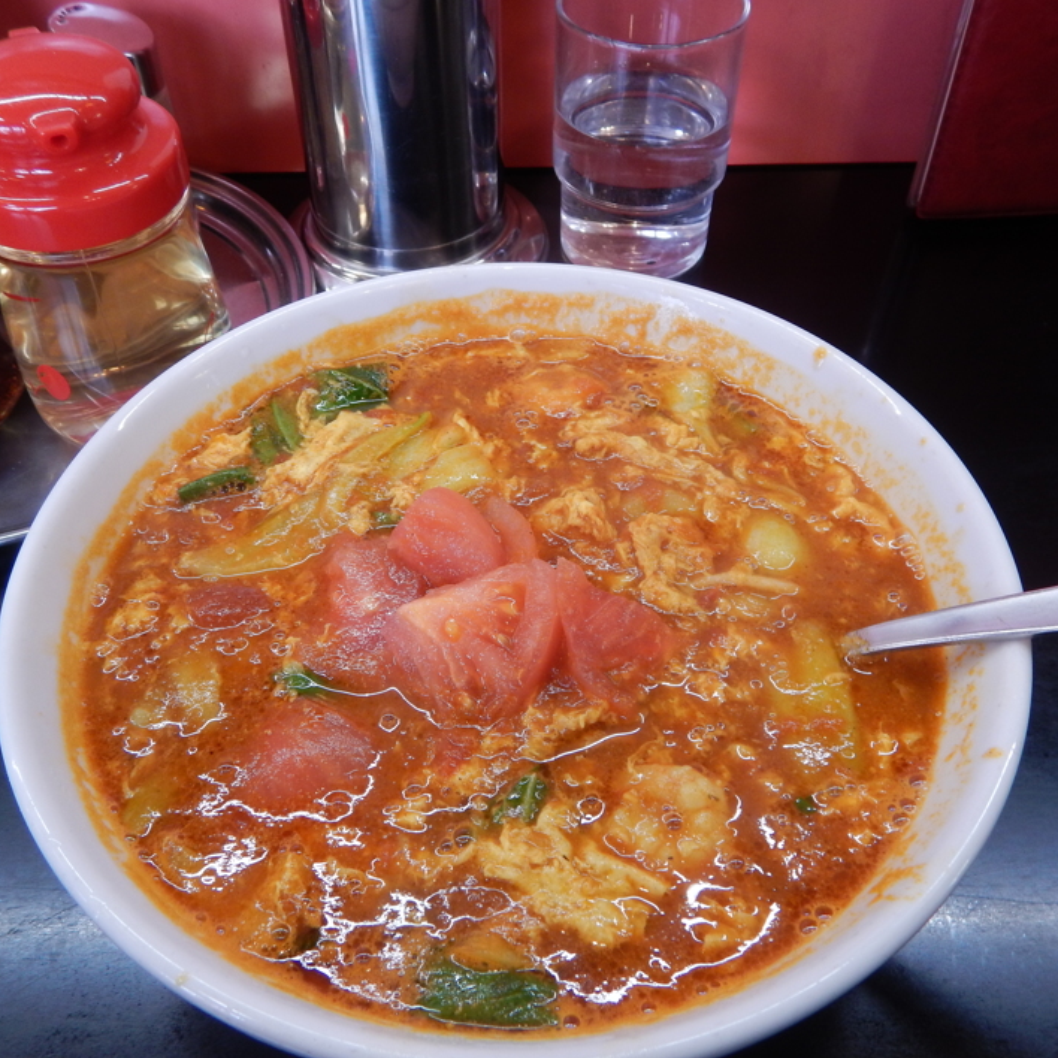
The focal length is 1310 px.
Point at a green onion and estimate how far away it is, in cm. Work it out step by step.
Pixel: (486, 997)
Endpoints: (419, 987), (553, 1007)
Size in the image = √((553 - 419)² + (1007 - 987)²) = 135 px
Physical size ≈ 2.5 cm
Distance = focal length × physical size / size in the image = 1310 × 2.5 / 135 = 24.3 cm
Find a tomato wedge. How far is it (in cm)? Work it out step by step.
Pixel: (477, 644)
Endpoints: (402, 691), (555, 595)
Size in the image = √((555 - 402)² + (691 - 595)²) = 181 px
Physical size ≈ 3.9 cm
Distance = focal length × physical size / size in the image = 1310 × 3.9 / 181 = 28.2 cm
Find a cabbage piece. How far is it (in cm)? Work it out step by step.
Pixel: (305, 513)
Endpoints: (186, 574), (426, 425)
Size in the image = √((426 - 186)² + (574 - 425)²) = 282 px
Physical size ≈ 7.0 cm
Distance = focal length × physical size / size in the image = 1310 × 7.0 / 282 = 32.5 cm
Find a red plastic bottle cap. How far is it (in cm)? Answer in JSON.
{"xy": [57, 144], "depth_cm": 29.9}
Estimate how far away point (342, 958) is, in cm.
25.0
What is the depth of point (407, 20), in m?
0.342
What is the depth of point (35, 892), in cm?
29.5
